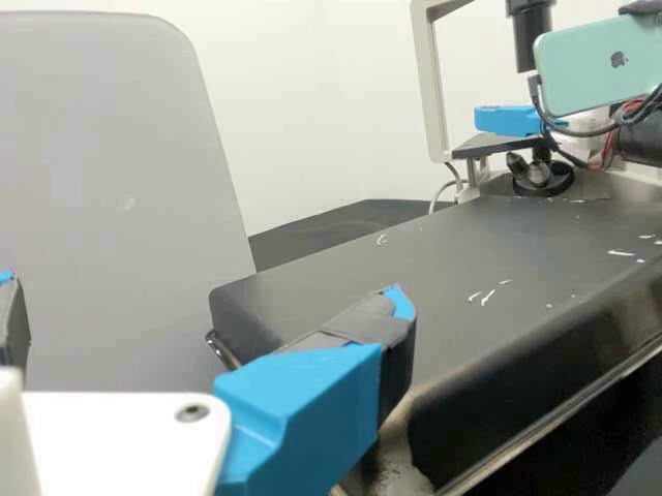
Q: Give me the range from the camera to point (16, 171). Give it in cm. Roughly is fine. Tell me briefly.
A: In this image, the depth of point (16, 171) is roughly 38 centimeters.
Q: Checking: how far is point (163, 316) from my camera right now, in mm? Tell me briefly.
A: Seen from the camera, point (163, 316) lies at a depth of 458 millimeters.
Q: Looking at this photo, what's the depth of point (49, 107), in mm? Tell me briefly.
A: The distance from the camera to point (49, 107) is 394 millimeters.
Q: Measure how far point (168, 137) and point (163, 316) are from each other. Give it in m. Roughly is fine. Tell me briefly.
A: The distance from point (168, 137) to point (163, 316) is 0.17 meters.
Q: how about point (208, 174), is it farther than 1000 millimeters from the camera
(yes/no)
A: No.
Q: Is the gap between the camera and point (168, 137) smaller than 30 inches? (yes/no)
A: Yes.
